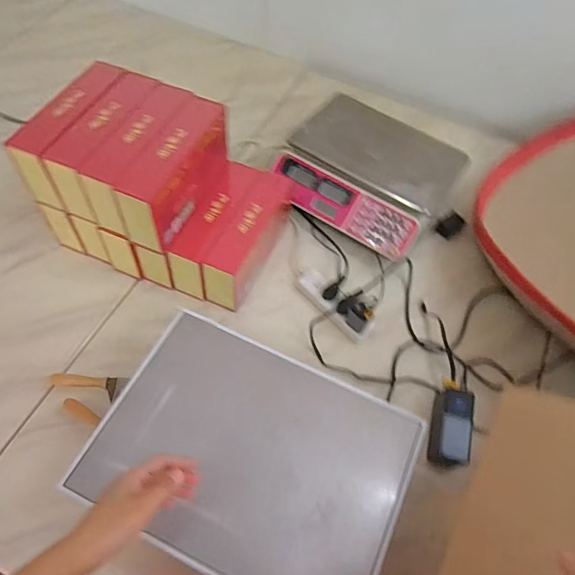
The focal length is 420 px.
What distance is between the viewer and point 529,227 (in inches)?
47.76

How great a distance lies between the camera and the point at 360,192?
0.92m

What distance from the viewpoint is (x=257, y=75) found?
51.07 inches

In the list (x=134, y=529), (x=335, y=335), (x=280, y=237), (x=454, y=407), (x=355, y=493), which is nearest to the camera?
(x=134, y=529)

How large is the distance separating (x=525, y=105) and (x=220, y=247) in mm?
999

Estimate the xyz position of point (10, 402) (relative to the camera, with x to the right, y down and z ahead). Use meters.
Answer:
(-0.487, 0.204, 0.682)

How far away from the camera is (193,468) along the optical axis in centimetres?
41.8

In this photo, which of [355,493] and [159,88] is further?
[159,88]

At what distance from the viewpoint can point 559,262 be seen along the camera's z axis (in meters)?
1.16

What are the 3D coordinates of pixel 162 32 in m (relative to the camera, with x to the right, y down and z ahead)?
(-0.365, -0.711, 1.328)

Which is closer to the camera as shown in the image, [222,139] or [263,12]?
[222,139]

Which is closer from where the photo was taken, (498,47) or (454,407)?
(454,407)

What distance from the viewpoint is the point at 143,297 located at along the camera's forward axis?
0.82 m

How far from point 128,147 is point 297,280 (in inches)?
15.16

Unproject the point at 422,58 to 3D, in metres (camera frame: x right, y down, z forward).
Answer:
(0.371, -0.619, 1.321)

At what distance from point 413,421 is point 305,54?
1167 millimetres

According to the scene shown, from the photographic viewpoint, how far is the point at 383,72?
4.482ft

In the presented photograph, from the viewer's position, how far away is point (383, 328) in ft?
2.75

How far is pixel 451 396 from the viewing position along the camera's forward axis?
2.332 ft

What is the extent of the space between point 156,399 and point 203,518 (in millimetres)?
179

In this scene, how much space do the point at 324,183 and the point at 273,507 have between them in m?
0.67

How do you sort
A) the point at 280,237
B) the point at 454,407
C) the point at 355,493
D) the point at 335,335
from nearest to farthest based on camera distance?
the point at 355,493 → the point at 454,407 → the point at 335,335 → the point at 280,237

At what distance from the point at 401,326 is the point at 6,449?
2.452ft
